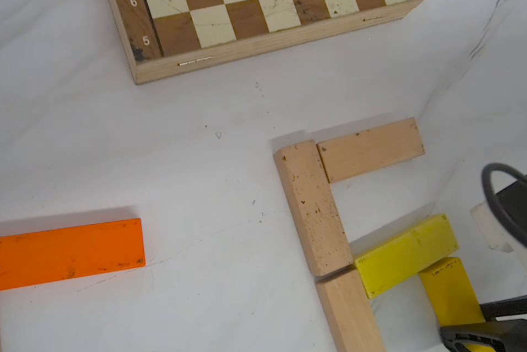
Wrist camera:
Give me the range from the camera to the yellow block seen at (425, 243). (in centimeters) About 28 cm
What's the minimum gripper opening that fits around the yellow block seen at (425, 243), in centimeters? About 3 cm
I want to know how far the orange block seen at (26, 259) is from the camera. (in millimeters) About 218 mm
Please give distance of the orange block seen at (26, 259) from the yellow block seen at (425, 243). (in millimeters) About 277 mm
